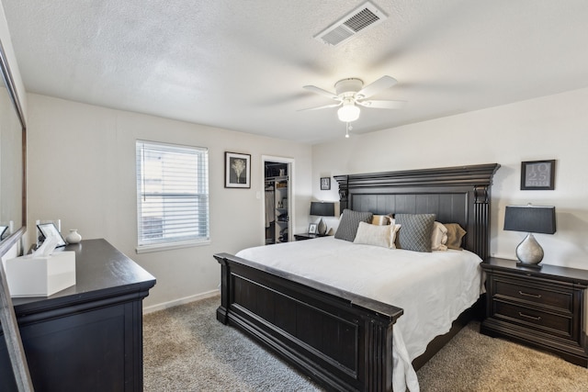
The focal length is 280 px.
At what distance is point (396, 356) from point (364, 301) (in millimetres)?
357

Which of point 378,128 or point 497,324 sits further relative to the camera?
point 378,128

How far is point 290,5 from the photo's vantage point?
1465 mm

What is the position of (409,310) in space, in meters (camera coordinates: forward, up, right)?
(1.91, -0.79, 0.79)

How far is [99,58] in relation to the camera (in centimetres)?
201

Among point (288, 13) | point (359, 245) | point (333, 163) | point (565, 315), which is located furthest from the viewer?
point (333, 163)

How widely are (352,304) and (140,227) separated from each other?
9.03 ft

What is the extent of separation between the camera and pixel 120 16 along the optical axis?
1.55 meters

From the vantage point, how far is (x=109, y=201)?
3.10 m

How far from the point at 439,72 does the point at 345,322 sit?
6.75 feet

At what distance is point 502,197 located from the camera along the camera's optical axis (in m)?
3.08

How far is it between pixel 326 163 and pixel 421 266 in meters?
2.97

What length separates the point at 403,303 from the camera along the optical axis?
1.90 metres

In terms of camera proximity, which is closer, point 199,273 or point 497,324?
point 497,324

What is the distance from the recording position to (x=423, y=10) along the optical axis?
150 cm

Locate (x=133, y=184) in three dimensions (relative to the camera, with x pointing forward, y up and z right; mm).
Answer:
(3266, 141, -1886)

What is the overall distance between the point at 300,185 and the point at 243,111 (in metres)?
2.18

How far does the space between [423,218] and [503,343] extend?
1.37 metres

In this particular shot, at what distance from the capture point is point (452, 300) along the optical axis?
8.00 ft

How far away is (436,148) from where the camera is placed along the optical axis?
3623 millimetres

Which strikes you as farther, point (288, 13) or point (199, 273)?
point (199, 273)

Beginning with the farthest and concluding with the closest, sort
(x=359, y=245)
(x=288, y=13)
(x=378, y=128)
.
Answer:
(x=378, y=128) > (x=359, y=245) > (x=288, y=13)

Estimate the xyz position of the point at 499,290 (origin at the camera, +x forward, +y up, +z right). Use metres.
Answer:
(2.74, -0.93, 2.03)
